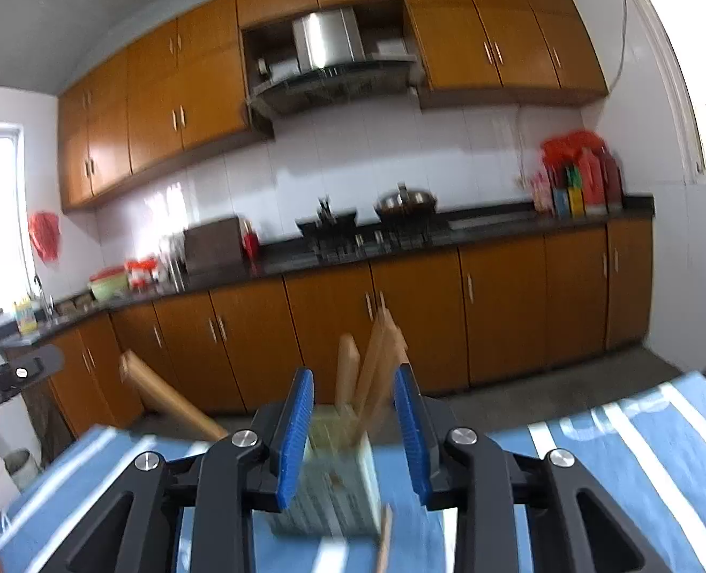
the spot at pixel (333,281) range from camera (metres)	1.39
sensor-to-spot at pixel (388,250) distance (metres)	1.37
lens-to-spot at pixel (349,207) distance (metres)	1.87
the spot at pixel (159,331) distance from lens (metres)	1.53
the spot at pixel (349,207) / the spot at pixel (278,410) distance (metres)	1.84
